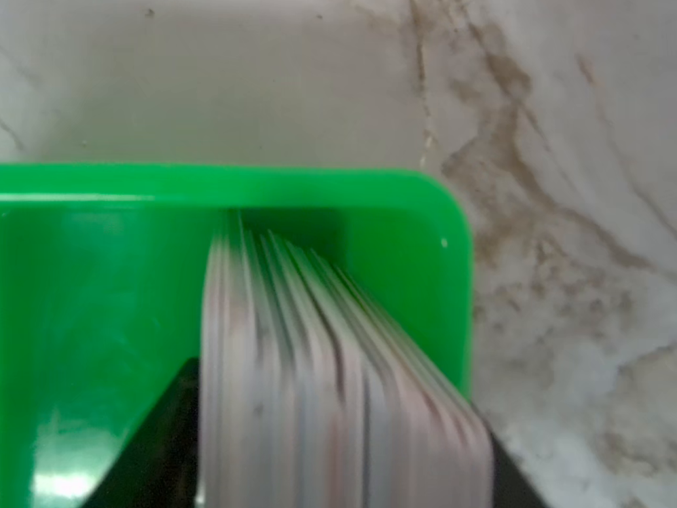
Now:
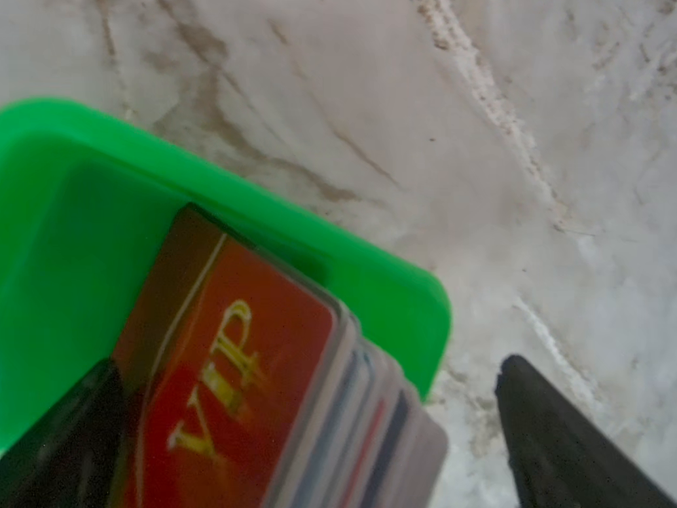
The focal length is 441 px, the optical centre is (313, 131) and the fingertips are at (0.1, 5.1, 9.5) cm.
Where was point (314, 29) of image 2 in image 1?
[625, 70]
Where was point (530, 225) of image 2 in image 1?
out of view
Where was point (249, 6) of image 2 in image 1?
[559, 39]
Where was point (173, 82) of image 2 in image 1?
[474, 113]
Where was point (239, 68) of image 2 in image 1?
[541, 105]
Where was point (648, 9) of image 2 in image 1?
out of view
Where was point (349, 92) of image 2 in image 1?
[655, 145]
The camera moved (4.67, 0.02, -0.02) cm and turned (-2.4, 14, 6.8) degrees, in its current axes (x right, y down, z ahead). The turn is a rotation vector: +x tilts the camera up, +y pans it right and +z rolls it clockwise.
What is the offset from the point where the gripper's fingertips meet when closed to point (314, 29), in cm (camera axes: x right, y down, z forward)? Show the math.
Same point in image 1: (625, 70)
Lens distortion: small
Corrected for the turn = (625, 70) rotated by (2.4, -14, -6.8) degrees = (478, 33)
Shift in x = 478 - 314 = 164 px
Pixels from centre = 478 - 313 = 165 px
Depth = (focal length * move right - pixels from centre * move ahead) / shift = (441 * 4.67 - 165 * (-0.02)) / 164 = (2059.47 - (-3.3)) / 164 = 2062.77 / 164 = 12.6 cm
Right of the camera ~ 0.0 cm
Down from the camera ~ -2.7 cm
Offset = (right, down, depth) - fingertips = (0.0, -2.7, 12.6) - (0.1, 5.1, 9.5) = (-0.1, -7.8, 3.1) cm
Between the fingers? no
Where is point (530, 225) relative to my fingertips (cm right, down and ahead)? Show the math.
Same point in image 1: out of view, so can't triangulate
Depth ~ 15.9 cm
Right of the camera ~ 7.8 cm
Down from the camera ~ 3.2 cm
Offset = (right, down, depth) - fingertips = (7.8, 3.2, 15.9) - (0.1, 5.1, 9.5) = (7.7, -1.9, 6.4) cm
Between the fingers? no
